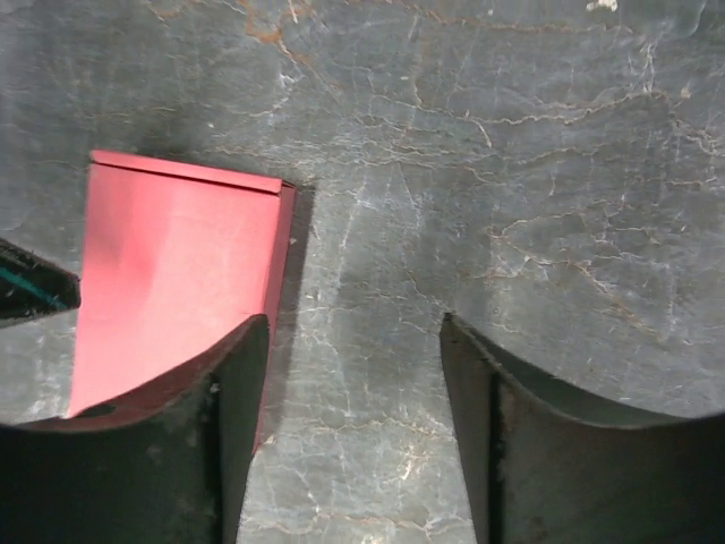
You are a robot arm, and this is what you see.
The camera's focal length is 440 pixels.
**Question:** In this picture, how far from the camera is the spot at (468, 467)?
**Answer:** About 117 mm

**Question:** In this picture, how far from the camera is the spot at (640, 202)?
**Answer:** About 175 mm

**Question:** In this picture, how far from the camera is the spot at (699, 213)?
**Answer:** About 172 mm

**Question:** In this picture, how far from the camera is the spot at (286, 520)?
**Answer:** About 216 mm

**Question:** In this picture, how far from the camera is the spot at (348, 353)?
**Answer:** About 200 mm

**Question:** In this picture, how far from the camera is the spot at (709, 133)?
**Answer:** About 168 mm

